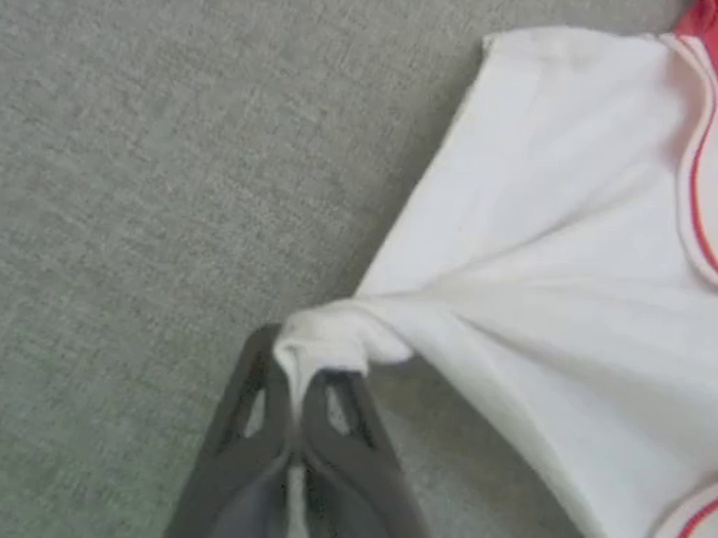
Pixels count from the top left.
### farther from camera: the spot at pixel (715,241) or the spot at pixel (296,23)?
spot at pixel (715,241)

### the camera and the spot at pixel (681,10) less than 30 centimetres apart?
Yes

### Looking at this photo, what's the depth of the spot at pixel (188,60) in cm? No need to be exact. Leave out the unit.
14

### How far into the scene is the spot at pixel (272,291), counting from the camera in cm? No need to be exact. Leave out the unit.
13

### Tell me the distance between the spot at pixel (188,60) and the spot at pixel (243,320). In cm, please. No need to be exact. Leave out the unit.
5

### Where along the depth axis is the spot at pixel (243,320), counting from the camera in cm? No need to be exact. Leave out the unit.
13

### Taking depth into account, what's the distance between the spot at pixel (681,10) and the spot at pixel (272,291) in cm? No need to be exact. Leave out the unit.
17

